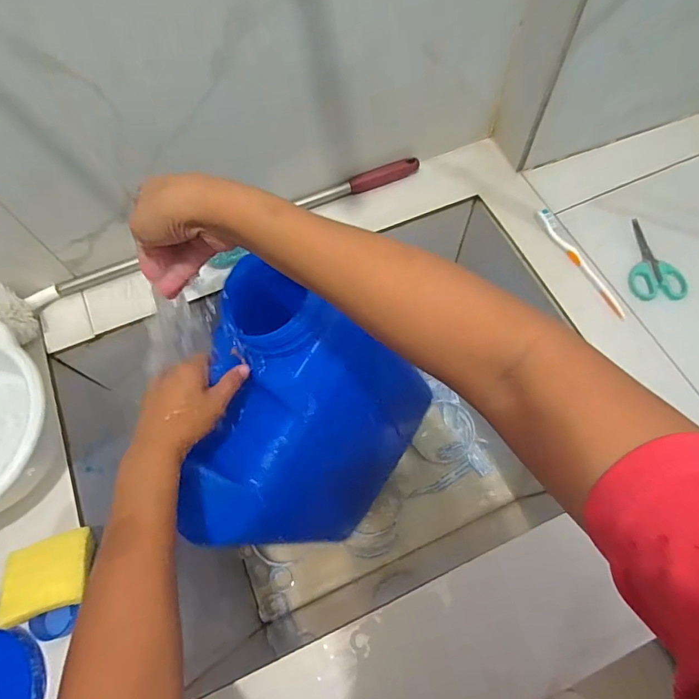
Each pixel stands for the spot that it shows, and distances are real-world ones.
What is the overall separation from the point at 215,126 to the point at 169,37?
8.4 cm

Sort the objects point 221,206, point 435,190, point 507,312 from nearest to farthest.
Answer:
point 507,312, point 221,206, point 435,190

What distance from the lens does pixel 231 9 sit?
422mm

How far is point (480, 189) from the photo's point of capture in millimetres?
623

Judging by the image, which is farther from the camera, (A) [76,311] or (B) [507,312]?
(A) [76,311]

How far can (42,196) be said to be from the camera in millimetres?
480

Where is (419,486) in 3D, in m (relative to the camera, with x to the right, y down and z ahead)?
(0.135, 0.268, 0.835)

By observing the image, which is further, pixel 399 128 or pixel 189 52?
pixel 399 128

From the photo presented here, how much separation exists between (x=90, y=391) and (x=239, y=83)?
0.41m

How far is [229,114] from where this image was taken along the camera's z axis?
0.49 m

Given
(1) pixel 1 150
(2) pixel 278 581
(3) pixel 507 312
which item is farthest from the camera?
(2) pixel 278 581

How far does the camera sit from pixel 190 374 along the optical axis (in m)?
0.42

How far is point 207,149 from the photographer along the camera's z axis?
504 mm

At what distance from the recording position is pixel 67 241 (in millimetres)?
528

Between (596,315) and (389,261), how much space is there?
1.235 ft

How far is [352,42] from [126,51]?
0.21 meters

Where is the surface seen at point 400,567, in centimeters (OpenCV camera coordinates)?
(9.4, 40.4, 78.2)

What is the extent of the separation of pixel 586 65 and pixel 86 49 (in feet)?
1.67

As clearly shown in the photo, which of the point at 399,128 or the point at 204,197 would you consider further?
the point at 399,128

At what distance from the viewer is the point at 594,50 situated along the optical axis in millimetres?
517

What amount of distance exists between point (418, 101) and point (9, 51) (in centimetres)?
41.2

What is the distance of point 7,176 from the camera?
0.45 meters

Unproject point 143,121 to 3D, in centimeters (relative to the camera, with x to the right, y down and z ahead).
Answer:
(-20.1, -21.9, 46.2)
